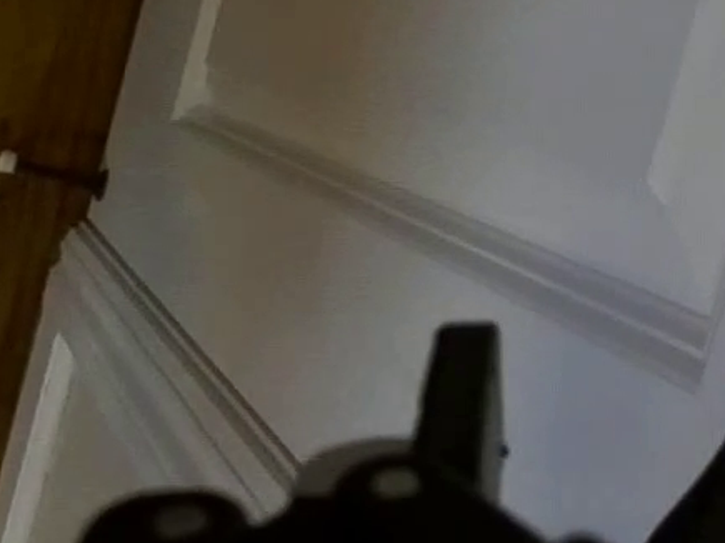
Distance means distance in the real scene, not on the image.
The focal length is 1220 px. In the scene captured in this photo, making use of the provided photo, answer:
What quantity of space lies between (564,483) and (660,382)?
49mm

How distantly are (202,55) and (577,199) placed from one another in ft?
1.694

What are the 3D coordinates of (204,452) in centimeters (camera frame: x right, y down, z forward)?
(-7.3, 8.7, 61.1)

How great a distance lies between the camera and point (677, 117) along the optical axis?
33.3cm

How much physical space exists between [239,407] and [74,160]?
53.0cm

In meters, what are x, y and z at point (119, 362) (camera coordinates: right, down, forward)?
(-0.147, 0.057, 0.804)

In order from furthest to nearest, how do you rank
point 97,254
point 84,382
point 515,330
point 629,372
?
point 97,254 > point 84,382 > point 515,330 > point 629,372

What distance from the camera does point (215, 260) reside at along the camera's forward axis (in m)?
0.711

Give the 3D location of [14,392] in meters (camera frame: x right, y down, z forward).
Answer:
(-0.286, 0.102, 1.107)

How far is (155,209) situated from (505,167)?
48.7 cm

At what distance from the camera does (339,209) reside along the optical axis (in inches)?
21.90

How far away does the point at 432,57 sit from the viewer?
1.628 feet

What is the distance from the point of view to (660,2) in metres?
0.352

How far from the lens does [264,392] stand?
0.586 metres

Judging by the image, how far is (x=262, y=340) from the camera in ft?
1.995

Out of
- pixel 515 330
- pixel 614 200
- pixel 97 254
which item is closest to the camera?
pixel 614 200

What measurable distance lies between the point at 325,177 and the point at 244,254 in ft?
0.343

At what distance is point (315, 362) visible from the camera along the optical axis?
53.9 centimetres

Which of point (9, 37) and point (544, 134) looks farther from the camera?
point (9, 37)

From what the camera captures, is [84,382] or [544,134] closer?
[544,134]

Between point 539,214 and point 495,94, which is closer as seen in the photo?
point 539,214

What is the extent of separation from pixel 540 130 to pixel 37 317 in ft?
2.544

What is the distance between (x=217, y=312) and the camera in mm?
682
